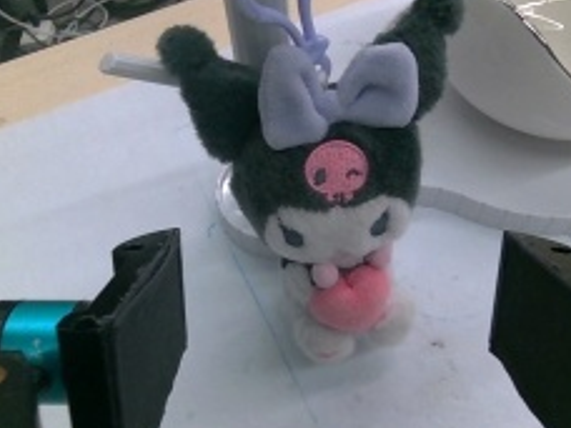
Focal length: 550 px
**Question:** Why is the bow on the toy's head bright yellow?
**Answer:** The bow isn't yellow; it's a pale lavender colour.

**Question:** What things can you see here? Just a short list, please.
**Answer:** Plush toy, metal stand, white table surface, cables, gripper fingers

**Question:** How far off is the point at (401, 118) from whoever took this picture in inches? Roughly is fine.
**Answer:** ~7 inches

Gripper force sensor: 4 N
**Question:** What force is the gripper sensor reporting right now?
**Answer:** 4 N

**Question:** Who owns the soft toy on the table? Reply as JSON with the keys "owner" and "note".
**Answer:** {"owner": null, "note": "The photo doesn't show who owns the toy."}

